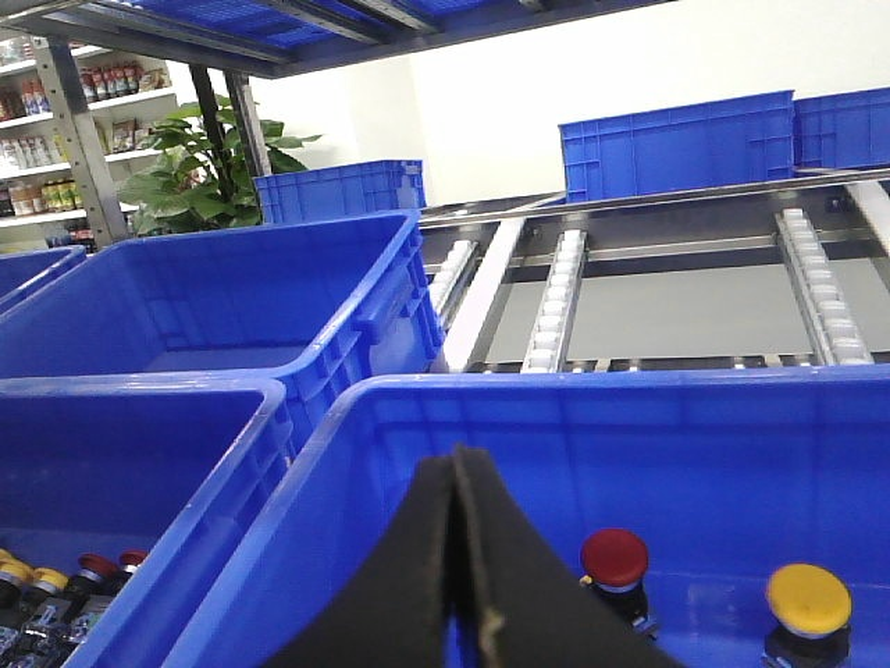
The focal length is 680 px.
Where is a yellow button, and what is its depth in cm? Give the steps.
Location: (811, 601)
Opposite edges: (798, 632), (819, 568)
Size in the image = √((819 − 798)² + (632 − 568)²) = 67 px
Real size ≈ 3.6 cm
Depth = focal length × real size / size in the image = 680 × 3.6 / 67 = 36.5 cm
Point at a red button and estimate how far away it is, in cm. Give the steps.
Location: (613, 553)
Opposite edges: (581, 558), (647, 558)
Size in the image = 647 − 581 = 66 px
Real size ≈ 3.7 cm
Depth = focal length × real size / size in the image = 680 × 3.7 / 66 = 38.1 cm
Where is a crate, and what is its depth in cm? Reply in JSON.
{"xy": [725, 142], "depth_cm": 131.8}
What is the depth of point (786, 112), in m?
1.273
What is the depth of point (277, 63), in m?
2.116
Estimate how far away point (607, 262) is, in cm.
104.5
